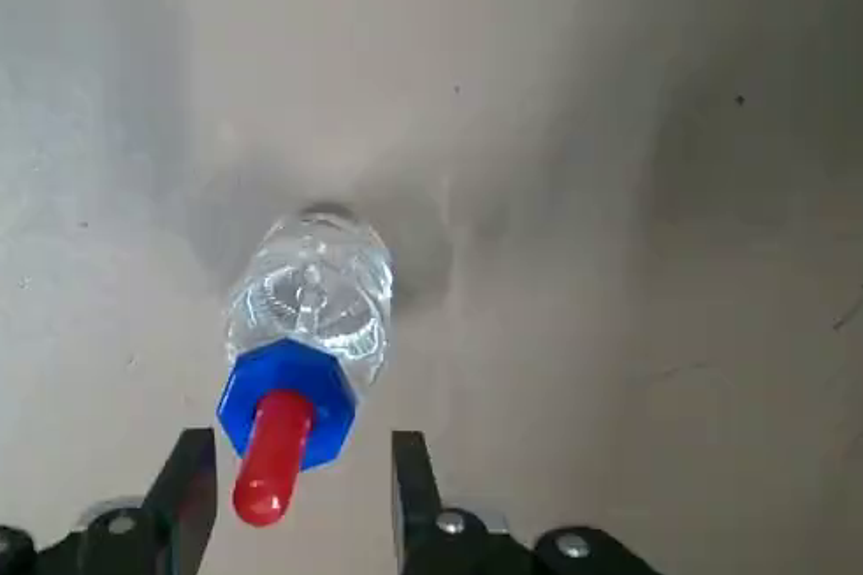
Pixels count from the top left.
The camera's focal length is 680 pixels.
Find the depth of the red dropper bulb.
Around 16.8 centimetres
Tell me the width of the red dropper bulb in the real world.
Around 1.3 centimetres
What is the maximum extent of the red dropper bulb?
Around 3.5 centimetres
